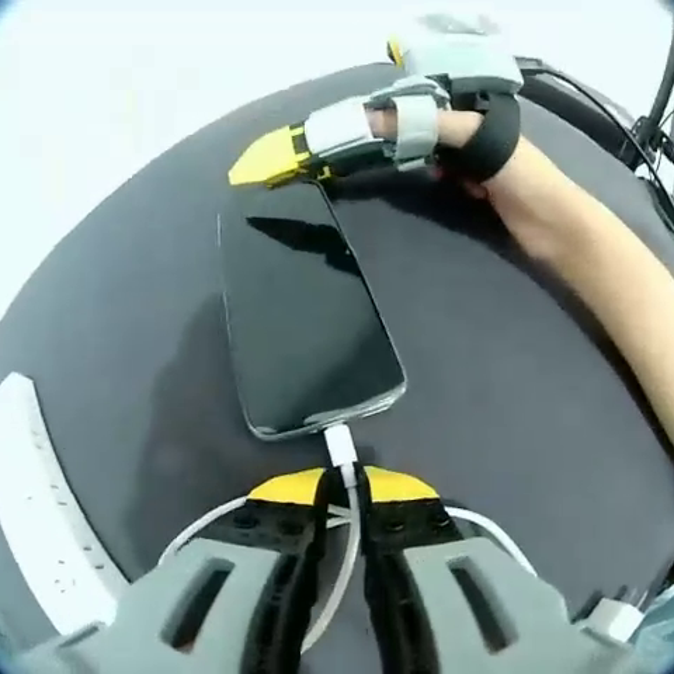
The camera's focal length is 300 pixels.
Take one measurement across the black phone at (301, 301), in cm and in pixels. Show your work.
True span ≈ 7.9 cm
Edge pixels: (228, 324), (365, 283)
Apparent span = sqrt((365 - 228)^2 + (324 - 283)^2) = 143 px
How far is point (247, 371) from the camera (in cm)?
14.5
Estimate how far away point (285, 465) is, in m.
0.129
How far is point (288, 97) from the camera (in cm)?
32.6
